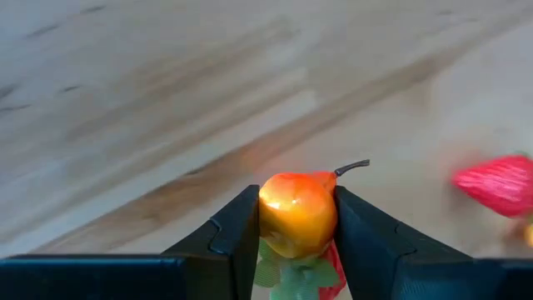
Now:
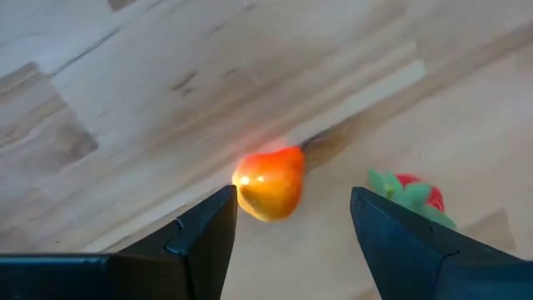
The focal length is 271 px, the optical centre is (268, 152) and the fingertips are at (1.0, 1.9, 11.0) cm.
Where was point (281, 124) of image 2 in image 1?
[140, 159]
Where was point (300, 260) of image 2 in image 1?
out of view
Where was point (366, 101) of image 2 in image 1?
[249, 133]
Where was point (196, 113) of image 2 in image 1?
[20, 140]
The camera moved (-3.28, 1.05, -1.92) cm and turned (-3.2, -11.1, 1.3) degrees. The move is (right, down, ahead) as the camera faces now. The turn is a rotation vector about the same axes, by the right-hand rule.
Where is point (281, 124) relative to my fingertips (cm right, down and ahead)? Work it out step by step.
In image 1: (140, 159)
Lens distortion: small
Without the rotation = (140, 159) rotated by (3.2, 11.1, -1.3) degrees = (200, 146)
Disparity in x = 200 - 281 = -81 px
Pixels from centre = 200 - 268 = -68 px
Depth = (focal length · move right - pixels from centre · move ahead) / disparity = (271 · (-3.28) - (-68) · (-1.92)) / (-81) = (-888.88 - 130.56) / (-81) = -1019.44 / (-81) = 12.6 cm
Right of the camera = (x - centre x) · depth / focal length = (281 - 268) · 12.6 / 271 = 0.6 cm
Down from the camera = (y - centre y) · depth / focal length = (124 - 152) · 12.6 / 271 = -1.3 cm
From the fingertips = (right, down, depth) - fingertips = (0.6, -1.3, 12.6) - (1.0, 1.9, 11.0) = (-0.4, -3.2, 1.6) cm
If I closed now, would that point be between the fingertips? no
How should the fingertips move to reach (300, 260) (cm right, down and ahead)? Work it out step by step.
In image 1: out of view, so can't triangulate
Depth by eye ≈ 14.9 cm
Right of the camera = (x - centre x) · depth / focal length = (300 - 268) · 14.9 / 271 = 1.8 cm
Down from the camera = (y - centre y) · depth / focal length = (260 - 152) · 14.9 / 271 = 5.9 cm
From the fingertips = (right, down, depth) - fingertips = (1.8, 5.9, 14.9) - (1.0, 1.9, 11.0) = (0.8, 4.0, 3.9) cm
If I closed now, would that point be between the fingertips? no
